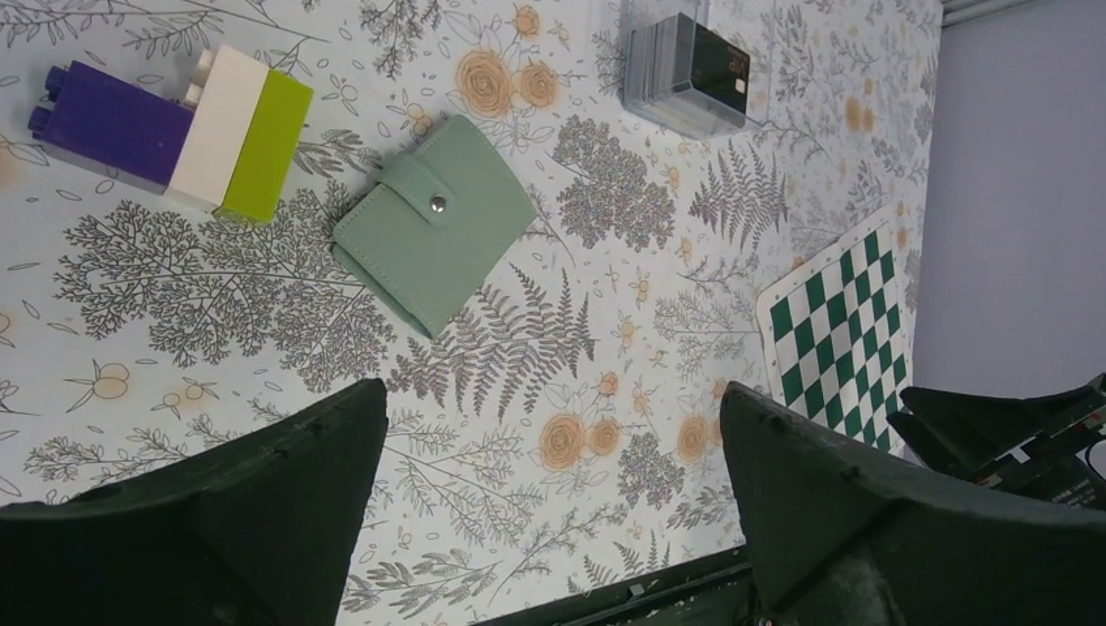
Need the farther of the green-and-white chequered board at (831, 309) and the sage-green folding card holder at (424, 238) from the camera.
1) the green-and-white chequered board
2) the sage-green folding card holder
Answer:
1)
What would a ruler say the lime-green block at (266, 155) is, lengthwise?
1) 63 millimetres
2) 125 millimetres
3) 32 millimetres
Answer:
1)
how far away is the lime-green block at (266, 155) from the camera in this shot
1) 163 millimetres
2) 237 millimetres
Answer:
2)
